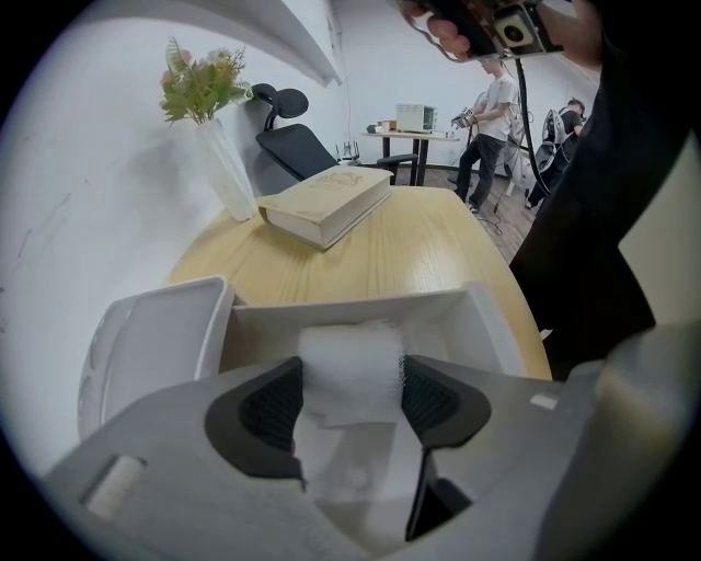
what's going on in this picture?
a gripper is holding a white, soft-looking item over an open white container on a wooden table, with a thick book, a vase of flowers and a couple of people further back in the room.
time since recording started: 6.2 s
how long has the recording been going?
6.2 seconds
the depth at the point at (344, 235)?
263 millimeters.
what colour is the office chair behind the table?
it's black.
